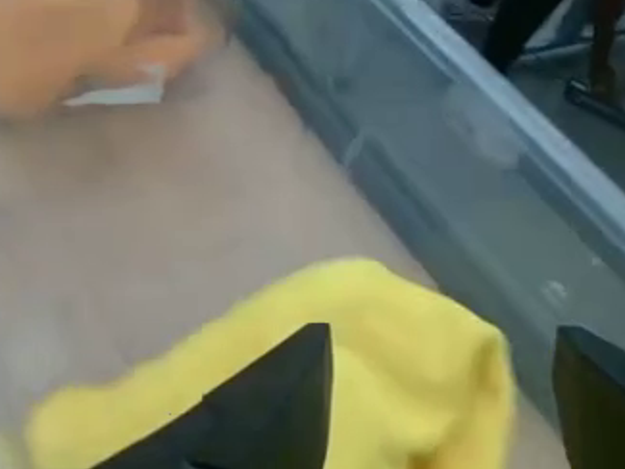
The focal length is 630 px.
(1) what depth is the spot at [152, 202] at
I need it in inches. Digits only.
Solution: 13.0
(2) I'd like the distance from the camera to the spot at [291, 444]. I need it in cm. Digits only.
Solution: 7.5
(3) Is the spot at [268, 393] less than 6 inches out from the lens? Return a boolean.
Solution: True
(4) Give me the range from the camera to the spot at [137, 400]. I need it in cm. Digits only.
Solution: 19.8
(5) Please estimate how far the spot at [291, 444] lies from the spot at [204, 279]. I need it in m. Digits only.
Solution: 0.236
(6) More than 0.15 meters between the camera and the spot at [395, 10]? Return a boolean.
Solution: True
